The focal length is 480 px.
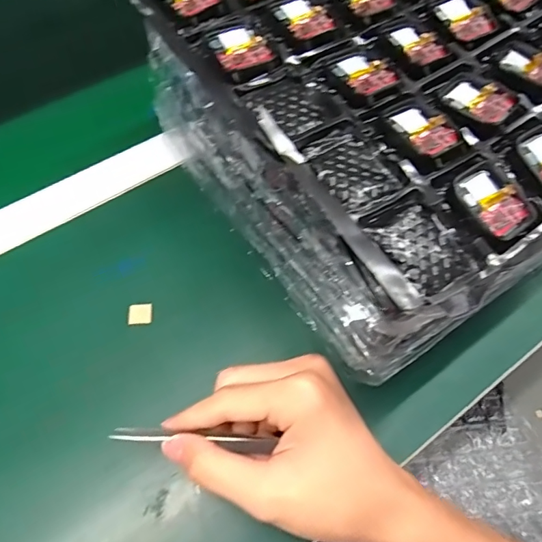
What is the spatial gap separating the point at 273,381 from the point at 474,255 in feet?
0.408

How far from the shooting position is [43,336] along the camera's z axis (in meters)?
0.388

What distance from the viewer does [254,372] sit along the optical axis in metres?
0.280

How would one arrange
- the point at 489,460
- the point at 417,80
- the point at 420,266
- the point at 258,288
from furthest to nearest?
the point at 489,460
the point at 258,288
the point at 417,80
the point at 420,266

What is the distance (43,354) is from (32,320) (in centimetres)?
2.8

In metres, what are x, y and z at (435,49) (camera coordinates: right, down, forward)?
(0.107, -0.145, 0.305)

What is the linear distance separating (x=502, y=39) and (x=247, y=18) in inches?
6.68

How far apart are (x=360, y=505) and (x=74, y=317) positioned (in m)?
0.267

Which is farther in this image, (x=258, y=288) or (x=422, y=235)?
(x=258, y=288)

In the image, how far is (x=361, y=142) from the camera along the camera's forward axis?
267 mm

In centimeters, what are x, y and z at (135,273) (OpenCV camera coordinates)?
(-11.4, 0.2, 40.3)

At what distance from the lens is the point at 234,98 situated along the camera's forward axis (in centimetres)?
27.6

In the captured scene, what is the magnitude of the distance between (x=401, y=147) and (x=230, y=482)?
20.3 centimetres

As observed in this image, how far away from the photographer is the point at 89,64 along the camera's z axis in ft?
3.074

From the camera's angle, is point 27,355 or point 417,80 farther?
point 27,355

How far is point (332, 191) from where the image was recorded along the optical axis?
0.248m

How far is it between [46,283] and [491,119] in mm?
346

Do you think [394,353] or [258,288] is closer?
[394,353]

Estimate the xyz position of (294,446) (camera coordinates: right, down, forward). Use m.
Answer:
(0.012, 0.092, 0.251)

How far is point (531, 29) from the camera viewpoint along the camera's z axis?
12.71 inches

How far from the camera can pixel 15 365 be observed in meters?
0.379

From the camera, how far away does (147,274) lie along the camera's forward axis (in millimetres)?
403

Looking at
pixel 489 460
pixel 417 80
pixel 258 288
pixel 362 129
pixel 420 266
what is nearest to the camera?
pixel 420 266
